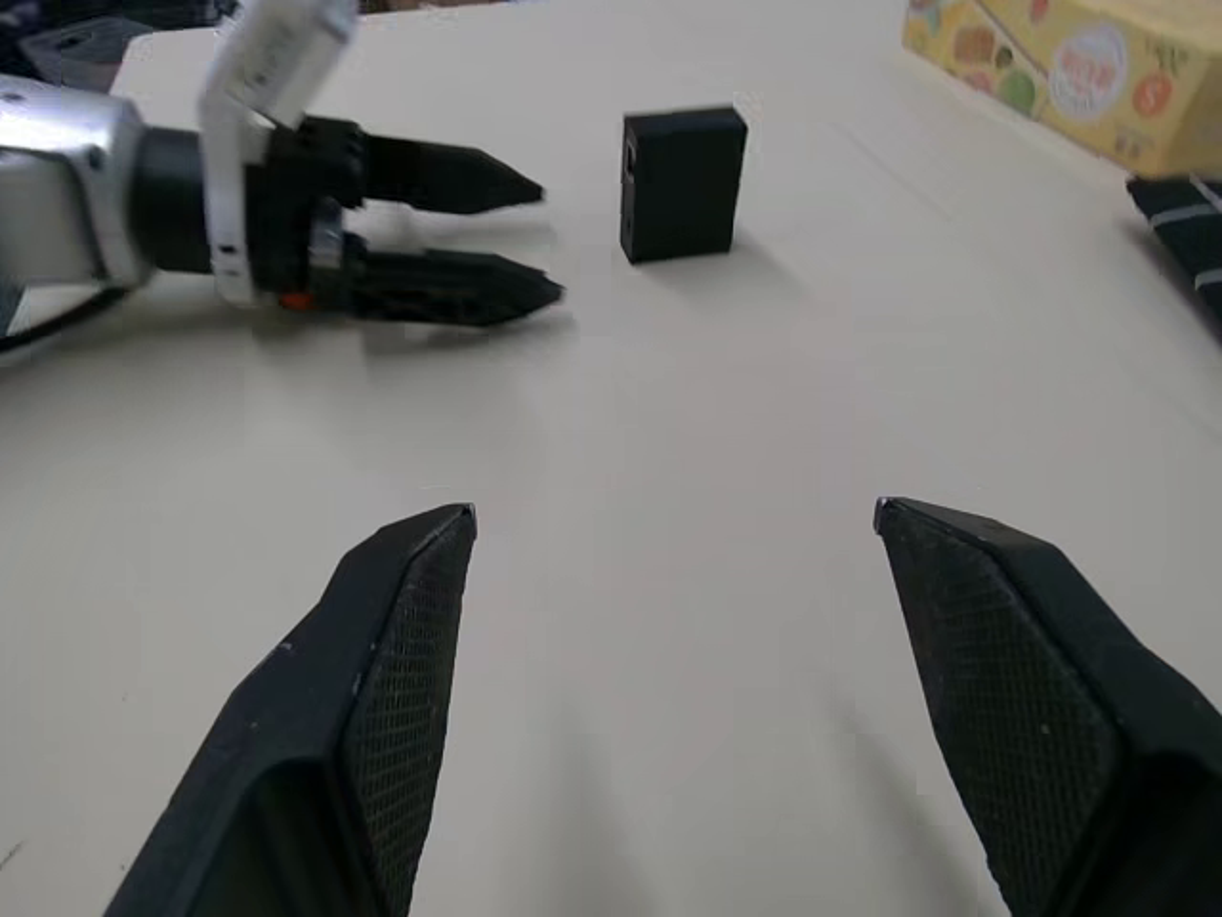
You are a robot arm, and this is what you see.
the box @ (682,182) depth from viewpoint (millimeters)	288
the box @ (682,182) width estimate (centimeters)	4.7
